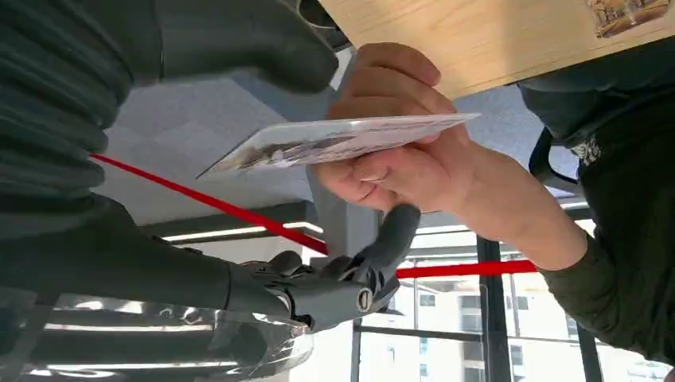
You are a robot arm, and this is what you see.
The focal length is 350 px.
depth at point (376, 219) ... 136.4 centimeters
